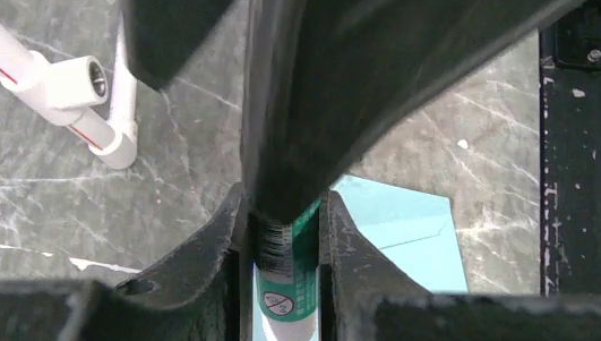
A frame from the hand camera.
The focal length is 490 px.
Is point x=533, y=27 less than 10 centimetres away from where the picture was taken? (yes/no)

yes

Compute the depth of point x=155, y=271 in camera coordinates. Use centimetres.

Looks like 8.7 centimetres.

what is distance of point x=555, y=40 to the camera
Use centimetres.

The depth is 49.8 centimetres.

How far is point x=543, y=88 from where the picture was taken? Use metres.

Roughly 0.489 metres.

